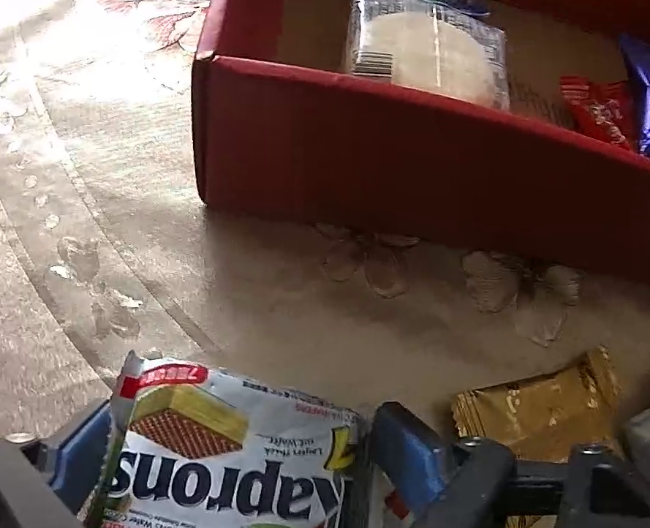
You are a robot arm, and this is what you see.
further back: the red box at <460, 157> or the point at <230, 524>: The red box at <460, 157>
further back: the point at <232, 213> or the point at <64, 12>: The point at <64, 12>
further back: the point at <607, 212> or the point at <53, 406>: The point at <607, 212>
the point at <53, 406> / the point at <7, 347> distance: 25 millimetres
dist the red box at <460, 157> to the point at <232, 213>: 80 millimetres
